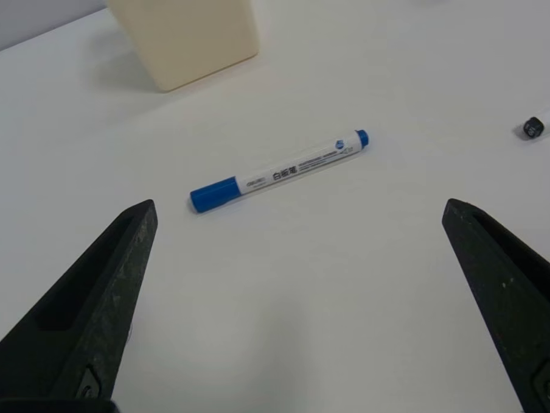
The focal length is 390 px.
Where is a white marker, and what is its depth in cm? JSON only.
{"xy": [212, 195], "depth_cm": 30.6}
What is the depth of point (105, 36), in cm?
46.2
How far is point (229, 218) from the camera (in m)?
0.31
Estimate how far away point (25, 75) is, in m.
0.46
